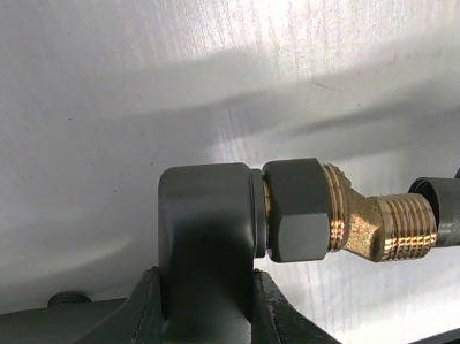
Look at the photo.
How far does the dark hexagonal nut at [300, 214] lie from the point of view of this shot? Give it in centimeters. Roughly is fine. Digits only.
11
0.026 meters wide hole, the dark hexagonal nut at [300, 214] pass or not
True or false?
True
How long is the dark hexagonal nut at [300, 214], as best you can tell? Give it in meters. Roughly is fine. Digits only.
0.03
